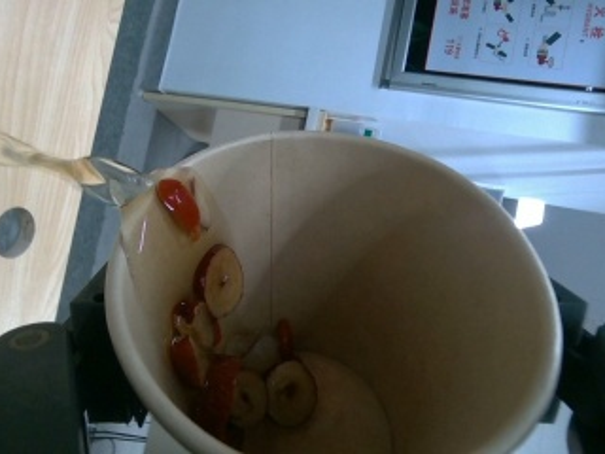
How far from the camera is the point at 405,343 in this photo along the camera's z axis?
11.4 cm

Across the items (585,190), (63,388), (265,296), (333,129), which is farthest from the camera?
(585,190)

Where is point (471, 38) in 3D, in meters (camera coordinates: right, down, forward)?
(0.555, -0.621, 1.392)

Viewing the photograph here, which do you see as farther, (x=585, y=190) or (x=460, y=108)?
(x=585, y=190)

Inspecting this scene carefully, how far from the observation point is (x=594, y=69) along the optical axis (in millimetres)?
1357

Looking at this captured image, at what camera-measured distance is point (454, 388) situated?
0.09 metres

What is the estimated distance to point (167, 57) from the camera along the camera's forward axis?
1.52 m

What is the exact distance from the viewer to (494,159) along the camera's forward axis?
5.469ft

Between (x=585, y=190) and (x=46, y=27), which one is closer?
(x=46, y=27)

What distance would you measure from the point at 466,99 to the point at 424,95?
5.23 inches

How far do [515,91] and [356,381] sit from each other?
4.891 ft

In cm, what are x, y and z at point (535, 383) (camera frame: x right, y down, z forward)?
(3.6, 2.4, 6.5)

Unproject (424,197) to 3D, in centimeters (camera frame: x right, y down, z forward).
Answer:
(2.8, -0.7, 9.8)

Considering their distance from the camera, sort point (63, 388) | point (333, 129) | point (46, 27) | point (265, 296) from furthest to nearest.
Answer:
1. point (333, 129)
2. point (46, 27)
3. point (265, 296)
4. point (63, 388)

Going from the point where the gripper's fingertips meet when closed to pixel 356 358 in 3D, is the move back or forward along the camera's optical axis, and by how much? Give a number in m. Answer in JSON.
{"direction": "forward", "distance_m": 0.026}

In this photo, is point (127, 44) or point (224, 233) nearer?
point (224, 233)

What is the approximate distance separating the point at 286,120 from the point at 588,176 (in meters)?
1.18

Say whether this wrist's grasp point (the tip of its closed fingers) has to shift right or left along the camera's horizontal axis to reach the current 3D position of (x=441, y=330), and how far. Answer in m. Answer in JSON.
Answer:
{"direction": "right", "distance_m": 0.032}

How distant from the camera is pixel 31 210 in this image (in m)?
0.38

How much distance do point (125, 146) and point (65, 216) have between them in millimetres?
1178

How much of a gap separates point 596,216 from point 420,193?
7.934ft

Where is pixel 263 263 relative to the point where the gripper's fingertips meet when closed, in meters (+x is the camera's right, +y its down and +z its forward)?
(-0.012, 0.005, 0.010)

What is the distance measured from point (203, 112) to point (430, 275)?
163.1 centimetres

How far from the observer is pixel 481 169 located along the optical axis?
5.924 feet

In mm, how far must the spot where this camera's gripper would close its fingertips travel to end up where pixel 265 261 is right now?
16

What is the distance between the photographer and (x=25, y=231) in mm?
381

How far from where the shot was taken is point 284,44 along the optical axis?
147.7 centimetres
